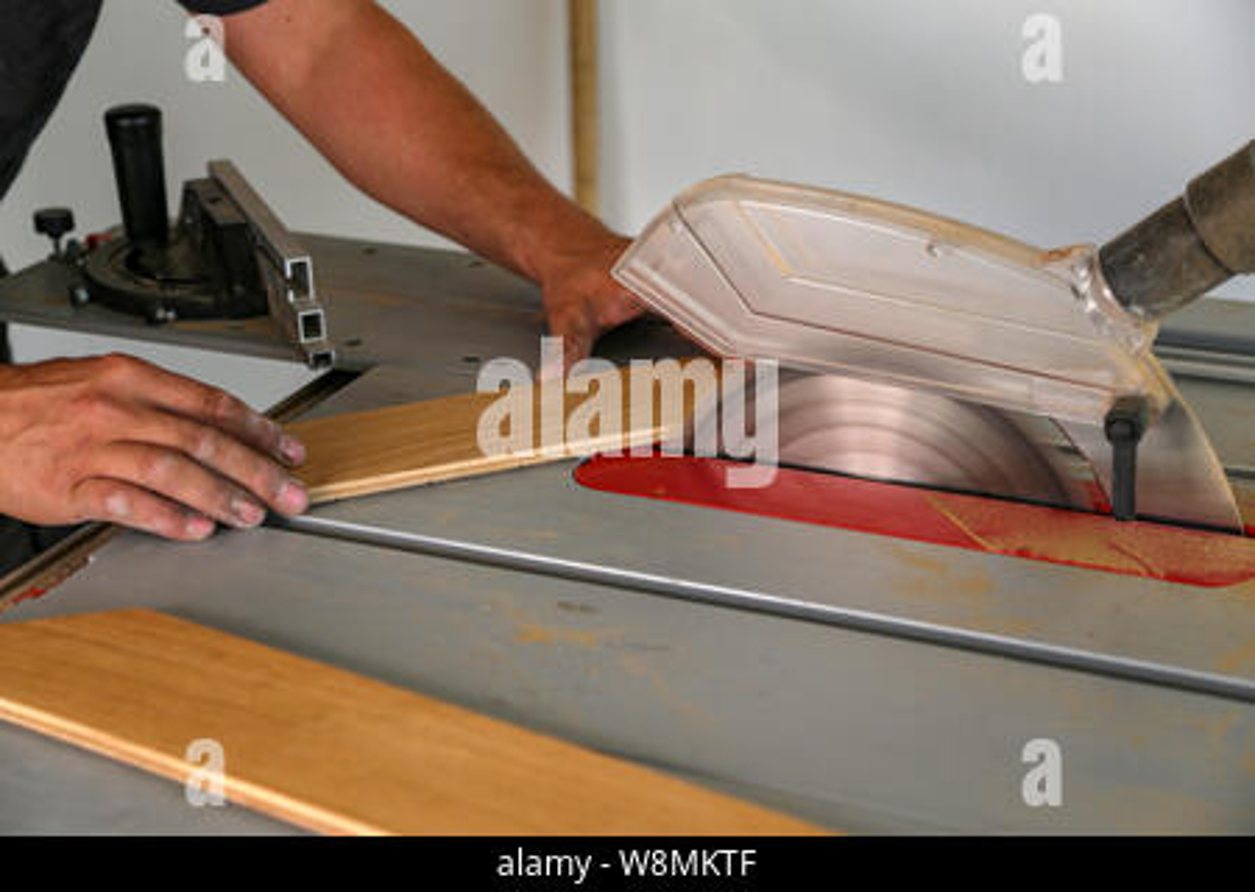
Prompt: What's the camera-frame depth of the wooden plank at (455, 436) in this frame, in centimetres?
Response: 114.9

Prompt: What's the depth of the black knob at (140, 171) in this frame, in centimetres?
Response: 135.8

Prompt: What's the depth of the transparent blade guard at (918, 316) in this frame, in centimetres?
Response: 100.2

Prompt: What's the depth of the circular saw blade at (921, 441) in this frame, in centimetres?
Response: 110.1

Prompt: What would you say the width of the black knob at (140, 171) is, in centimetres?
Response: 3.0

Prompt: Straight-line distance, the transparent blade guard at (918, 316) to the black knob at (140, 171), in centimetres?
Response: 57.4

